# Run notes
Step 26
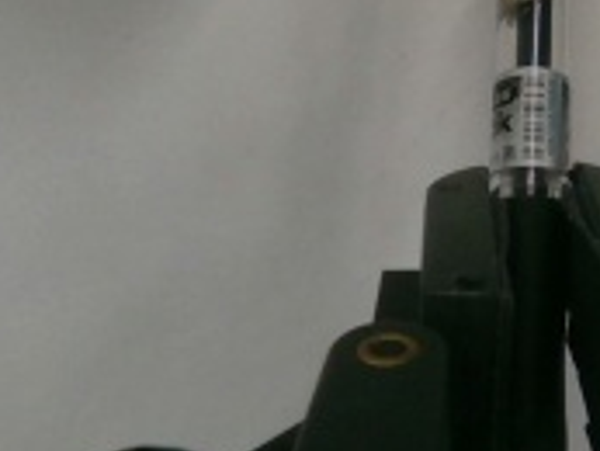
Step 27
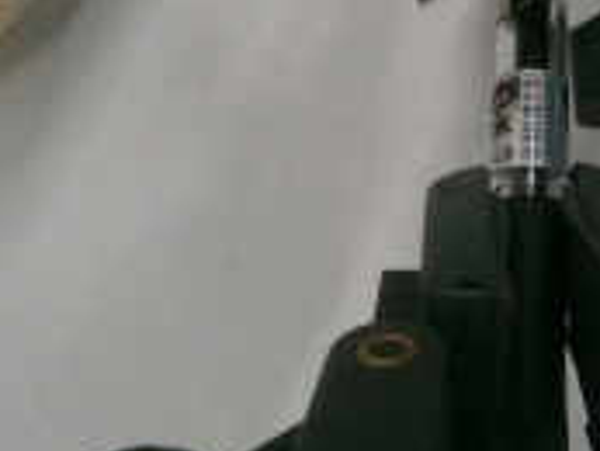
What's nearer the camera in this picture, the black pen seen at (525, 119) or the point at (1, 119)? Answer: The black pen seen at (525, 119).
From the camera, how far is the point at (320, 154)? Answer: 0.172 m.
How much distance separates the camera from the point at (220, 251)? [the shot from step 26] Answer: 0.161 m.
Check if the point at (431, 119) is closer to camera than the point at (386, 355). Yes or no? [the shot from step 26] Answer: No.
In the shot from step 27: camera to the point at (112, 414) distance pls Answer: 0.170 m.
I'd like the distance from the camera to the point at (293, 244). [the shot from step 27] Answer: 0.170 m.
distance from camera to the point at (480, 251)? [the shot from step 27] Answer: 0.082 m.
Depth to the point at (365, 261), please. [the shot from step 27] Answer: 0.168 m.
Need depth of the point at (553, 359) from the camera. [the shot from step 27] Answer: 0.087 m.
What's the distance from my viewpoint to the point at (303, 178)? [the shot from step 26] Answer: 0.162 m.
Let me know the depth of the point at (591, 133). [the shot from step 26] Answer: 0.156 m.
